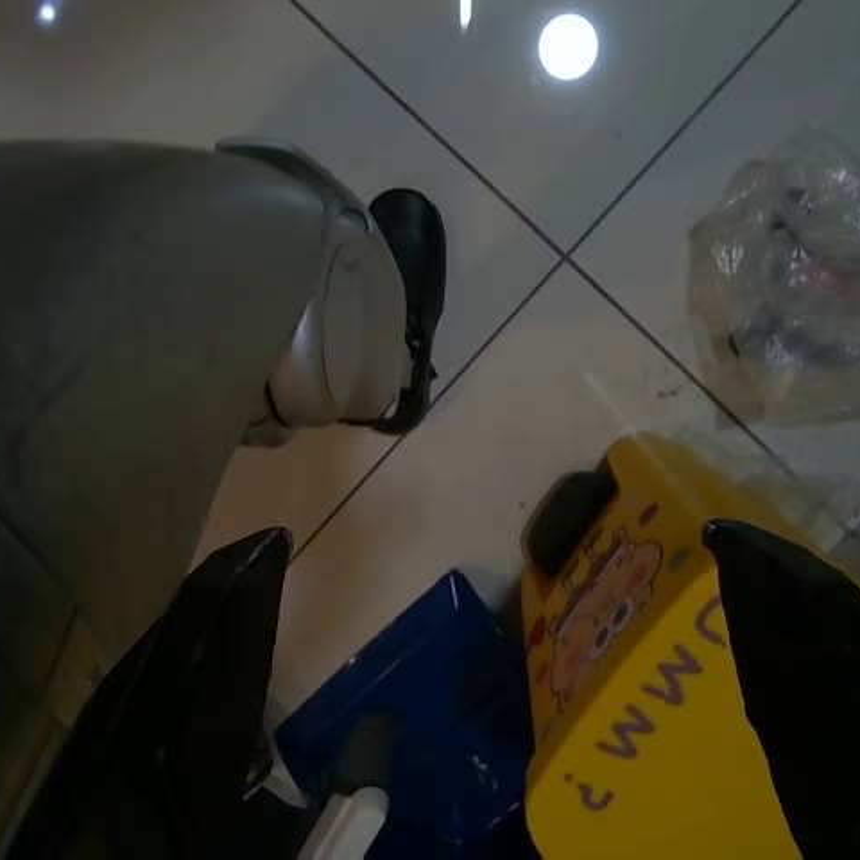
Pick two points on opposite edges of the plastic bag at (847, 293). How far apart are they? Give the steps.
True size: about 19.9 cm
Edges: (843, 146), (851, 415)
Size in pixels = sqrt((851 - 843)^2 + (415 - 146)^2) = 269 px
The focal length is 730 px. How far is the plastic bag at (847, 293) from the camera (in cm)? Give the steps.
Depth = focal length * true size / size in pixels = 730 * 19.9 / 269 = 54.0 cm
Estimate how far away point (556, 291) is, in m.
0.592
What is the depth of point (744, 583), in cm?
10.5
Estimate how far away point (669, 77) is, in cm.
53.4
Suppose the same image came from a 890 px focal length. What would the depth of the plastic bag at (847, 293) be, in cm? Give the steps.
Depth = focal length * true size / size in pixels = 890 * 19.9 / 269 = 65.8 cm
